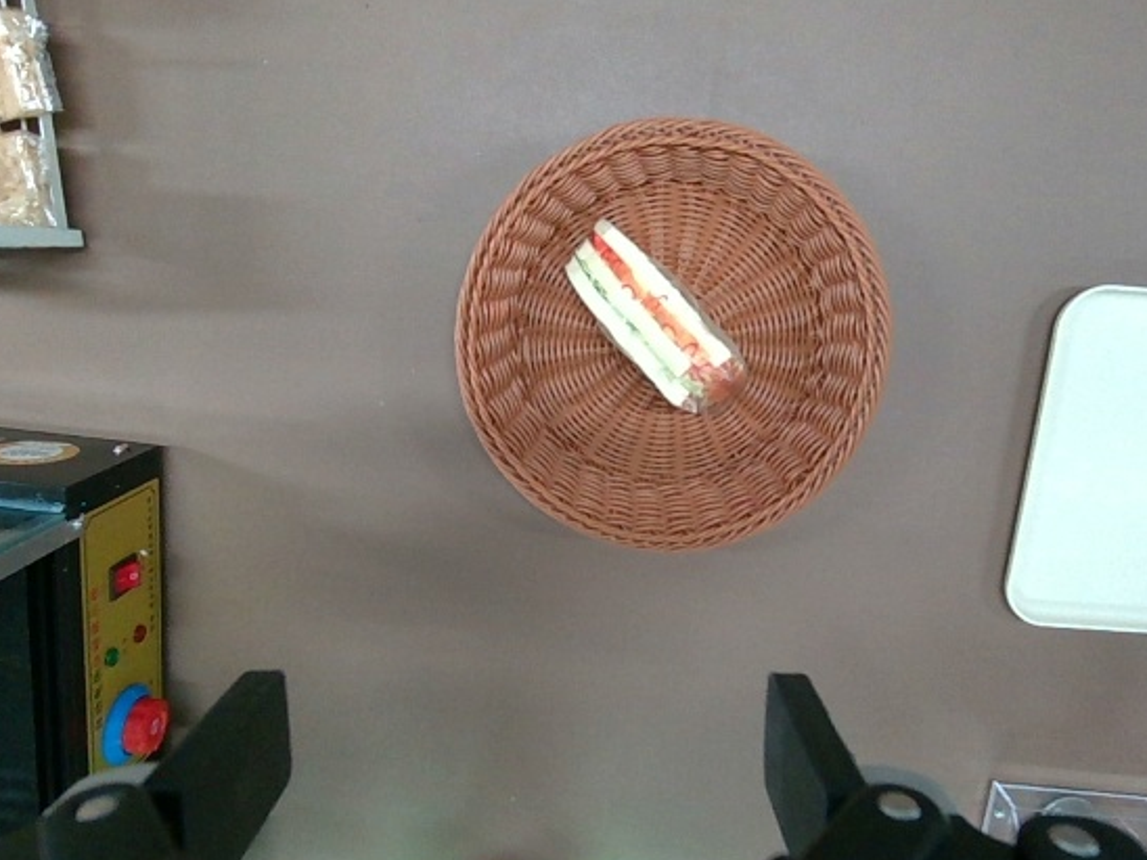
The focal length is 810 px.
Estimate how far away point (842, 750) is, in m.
0.119
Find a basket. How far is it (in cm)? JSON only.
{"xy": [758, 235], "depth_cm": 57.4}
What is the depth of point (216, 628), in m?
0.663
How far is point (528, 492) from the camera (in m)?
0.579
